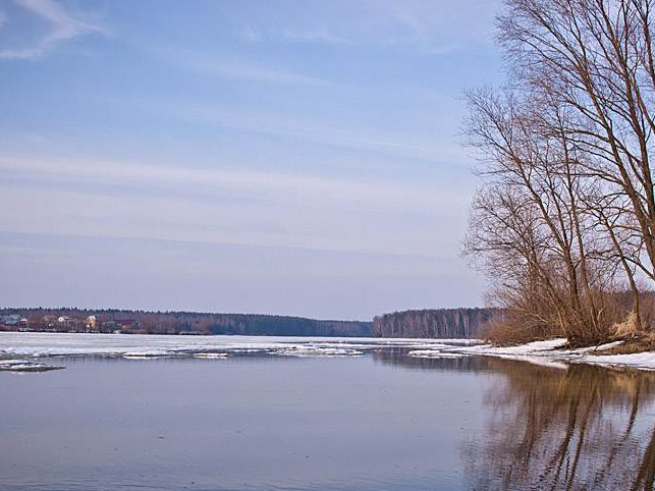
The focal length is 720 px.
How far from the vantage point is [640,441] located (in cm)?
684

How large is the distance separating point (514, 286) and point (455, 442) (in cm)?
2682

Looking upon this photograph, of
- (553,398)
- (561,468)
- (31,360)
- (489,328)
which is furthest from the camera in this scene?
(489,328)

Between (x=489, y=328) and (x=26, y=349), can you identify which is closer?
(x=26, y=349)

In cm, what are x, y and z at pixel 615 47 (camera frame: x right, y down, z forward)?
(892, -611, 2209)

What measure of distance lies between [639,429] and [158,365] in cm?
1514

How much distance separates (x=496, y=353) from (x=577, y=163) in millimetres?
10172

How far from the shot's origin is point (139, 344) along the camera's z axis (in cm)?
3906

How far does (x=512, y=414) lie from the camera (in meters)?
9.18

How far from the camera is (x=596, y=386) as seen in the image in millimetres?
12912

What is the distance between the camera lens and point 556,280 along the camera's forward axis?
93.9 feet

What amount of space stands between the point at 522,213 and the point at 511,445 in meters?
21.9

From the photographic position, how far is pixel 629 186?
2195cm

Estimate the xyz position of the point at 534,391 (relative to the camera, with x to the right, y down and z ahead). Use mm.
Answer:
(3601, 2545, 12179)

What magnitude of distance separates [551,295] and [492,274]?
5.25m

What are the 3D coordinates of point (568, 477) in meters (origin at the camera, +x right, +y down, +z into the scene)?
(1.85, 1.78, 5.30)

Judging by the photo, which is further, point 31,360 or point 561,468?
point 31,360

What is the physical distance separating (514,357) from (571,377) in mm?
11858

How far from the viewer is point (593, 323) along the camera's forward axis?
26.9 meters

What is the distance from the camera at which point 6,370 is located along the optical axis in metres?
17.0

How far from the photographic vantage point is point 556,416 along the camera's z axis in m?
8.85

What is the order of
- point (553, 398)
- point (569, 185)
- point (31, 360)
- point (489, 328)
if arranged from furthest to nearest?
1. point (489, 328)
2. point (569, 185)
3. point (31, 360)
4. point (553, 398)

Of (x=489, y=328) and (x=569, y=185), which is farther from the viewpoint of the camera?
(x=489, y=328)
